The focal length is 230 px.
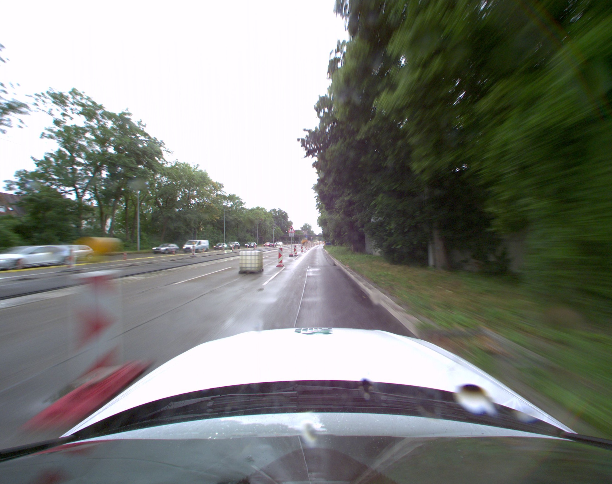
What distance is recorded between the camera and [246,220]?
7325cm

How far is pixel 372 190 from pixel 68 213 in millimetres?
29201

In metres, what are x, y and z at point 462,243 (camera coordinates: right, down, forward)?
(6.30, 0.11, 9.48)

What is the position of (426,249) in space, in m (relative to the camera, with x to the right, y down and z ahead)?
(5.63, 0.42, 11.14)

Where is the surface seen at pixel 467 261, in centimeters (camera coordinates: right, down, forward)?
(653, 87, 954)

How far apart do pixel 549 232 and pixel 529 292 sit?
4.27 ft

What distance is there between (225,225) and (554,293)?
62915 mm

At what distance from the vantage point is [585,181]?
3.41 meters

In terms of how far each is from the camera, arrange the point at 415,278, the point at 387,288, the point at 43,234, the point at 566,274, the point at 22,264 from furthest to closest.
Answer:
the point at 43,234 → the point at 22,264 → the point at 415,278 → the point at 387,288 → the point at 566,274

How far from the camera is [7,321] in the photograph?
4641 millimetres

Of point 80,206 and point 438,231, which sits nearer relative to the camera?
point 438,231

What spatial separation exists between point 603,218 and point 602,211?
10cm

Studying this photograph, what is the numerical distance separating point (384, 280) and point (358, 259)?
25.2ft

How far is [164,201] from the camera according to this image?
4265 cm

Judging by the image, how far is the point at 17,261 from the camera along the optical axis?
13.8m

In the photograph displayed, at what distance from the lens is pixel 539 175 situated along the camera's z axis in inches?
153

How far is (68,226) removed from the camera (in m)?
22.2

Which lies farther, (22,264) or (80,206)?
(80,206)

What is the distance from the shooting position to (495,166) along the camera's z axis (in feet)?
16.4

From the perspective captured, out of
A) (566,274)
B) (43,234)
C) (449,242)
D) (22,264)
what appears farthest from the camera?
(43,234)

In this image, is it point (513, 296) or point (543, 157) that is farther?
point (513, 296)

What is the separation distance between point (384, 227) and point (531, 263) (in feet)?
23.6

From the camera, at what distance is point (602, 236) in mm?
3329
